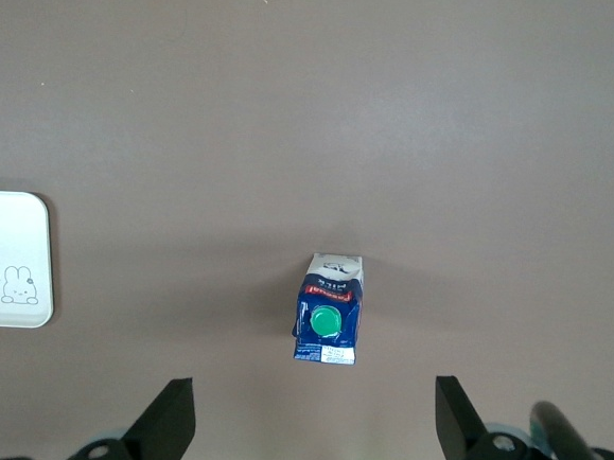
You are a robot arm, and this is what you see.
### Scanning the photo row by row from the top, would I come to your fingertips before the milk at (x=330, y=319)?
No.

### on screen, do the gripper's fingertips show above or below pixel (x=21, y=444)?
In the camera image, the gripper's fingertips are above pixel (x=21, y=444).

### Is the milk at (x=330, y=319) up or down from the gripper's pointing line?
It's down.

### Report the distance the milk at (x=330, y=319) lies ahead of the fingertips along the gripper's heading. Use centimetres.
Around 27.5 centimetres to go.

